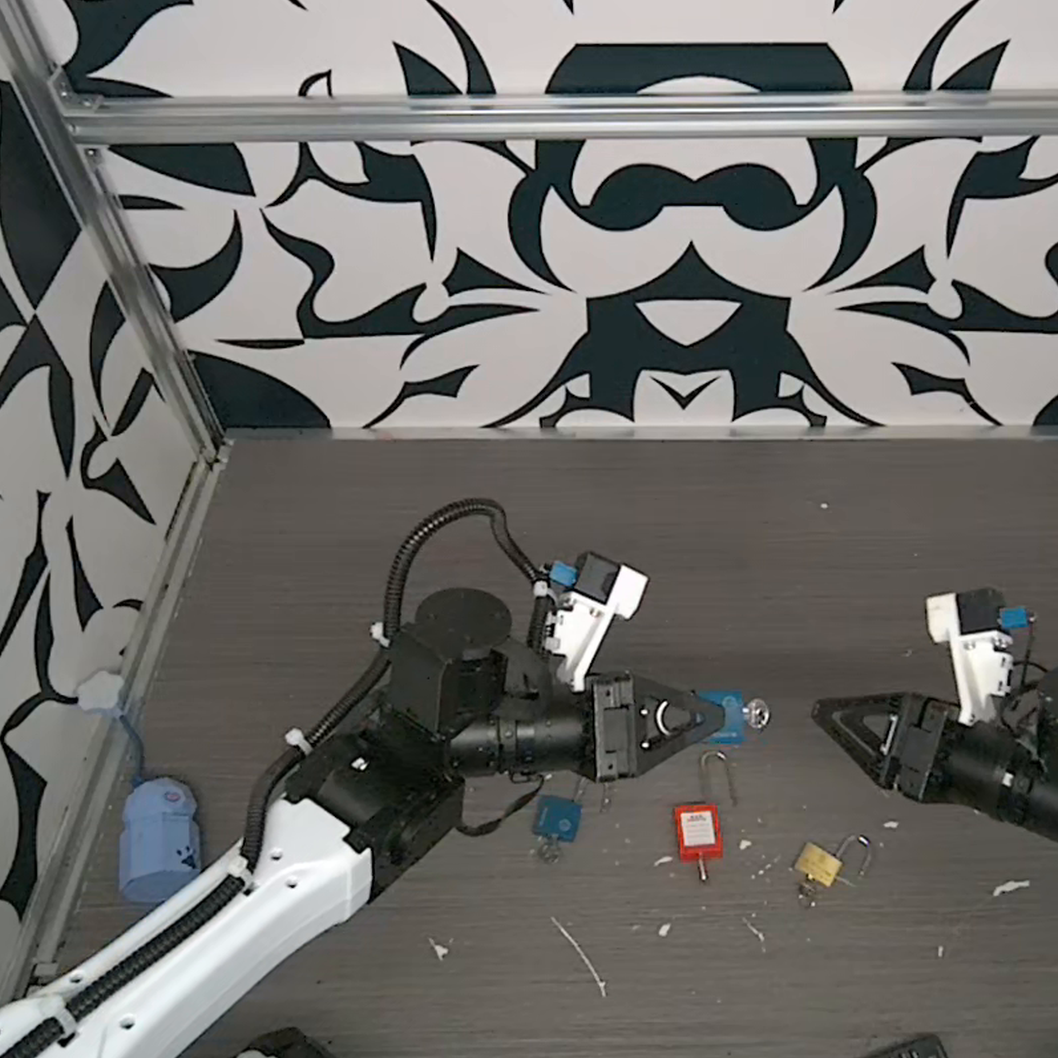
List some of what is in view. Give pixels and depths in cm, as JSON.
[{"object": "brass padlock", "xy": [823, 865], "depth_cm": 89.7}, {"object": "red safety padlock", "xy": [698, 830], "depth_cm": 90.3}]
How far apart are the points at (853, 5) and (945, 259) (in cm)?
30.8
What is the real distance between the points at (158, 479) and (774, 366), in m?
0.748
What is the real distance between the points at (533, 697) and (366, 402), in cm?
72.5
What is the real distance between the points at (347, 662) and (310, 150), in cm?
63.2
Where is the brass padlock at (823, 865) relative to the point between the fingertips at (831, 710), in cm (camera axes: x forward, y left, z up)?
15.9, -2.3, -16.5
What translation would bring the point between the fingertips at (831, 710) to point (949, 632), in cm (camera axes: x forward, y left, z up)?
-5.3, -7.1, 6.2
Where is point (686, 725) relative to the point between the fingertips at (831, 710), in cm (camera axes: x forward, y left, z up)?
-4.7, 10.8, -0.2
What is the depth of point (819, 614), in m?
0.677
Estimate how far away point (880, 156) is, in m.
1.015
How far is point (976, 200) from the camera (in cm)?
104.8
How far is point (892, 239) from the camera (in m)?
1.088
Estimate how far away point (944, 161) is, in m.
1.017
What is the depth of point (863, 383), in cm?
123.1
